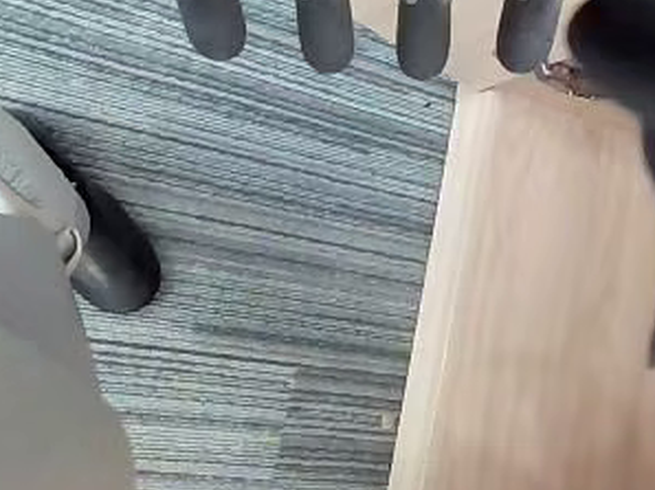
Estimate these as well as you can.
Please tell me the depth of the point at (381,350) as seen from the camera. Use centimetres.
65.8 cm
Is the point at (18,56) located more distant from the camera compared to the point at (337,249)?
nope
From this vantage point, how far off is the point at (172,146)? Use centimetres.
58.8 cm
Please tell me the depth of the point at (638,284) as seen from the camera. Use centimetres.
66.2 cm
